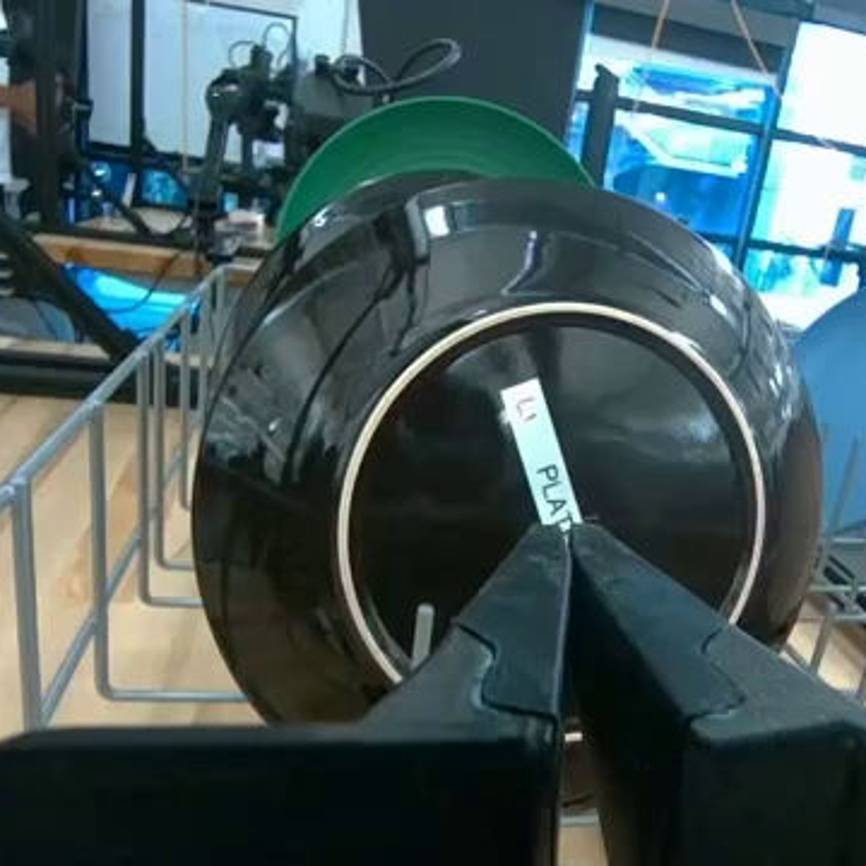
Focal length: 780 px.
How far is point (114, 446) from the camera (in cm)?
60.9
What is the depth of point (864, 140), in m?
4.745
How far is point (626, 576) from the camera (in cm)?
8.6
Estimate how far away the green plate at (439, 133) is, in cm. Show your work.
Actual size ≈ 17.5 cm
Edges: (296, 176), (548, 133)
Size in pixels = √((548 - 296)² + (176 - 133)²) = 256 px
Depth = focal length · actual size / size in pixels = 780 · 17.5 / 256 = 53.3 cm
